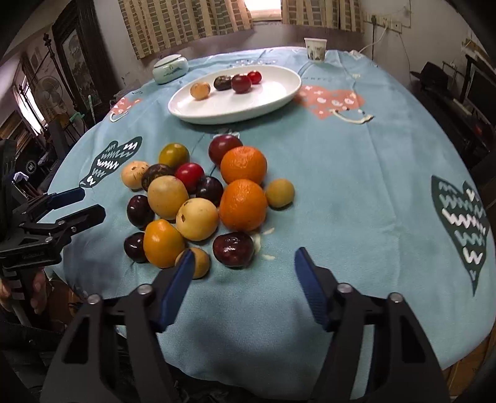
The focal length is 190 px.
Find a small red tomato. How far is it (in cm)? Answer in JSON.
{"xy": [190, 172], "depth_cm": 19.3}
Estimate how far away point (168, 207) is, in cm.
17.0
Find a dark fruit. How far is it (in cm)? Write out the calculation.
Position in the image: (233, 248)
Edge pixels: (213, 253), (254, 246)
Size in pixels = sqrt((254 - 213)^2 + (253 - 246)^2) = 42 px
Real size ≈ 3.2 cm
Distance = focal length * real size / size in pixels = 190 * 3.2 / 42 = 14.5 cm
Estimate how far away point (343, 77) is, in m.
0.34
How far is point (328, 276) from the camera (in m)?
0.08
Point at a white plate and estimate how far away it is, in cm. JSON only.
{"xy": [223, 107], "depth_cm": 31.2}
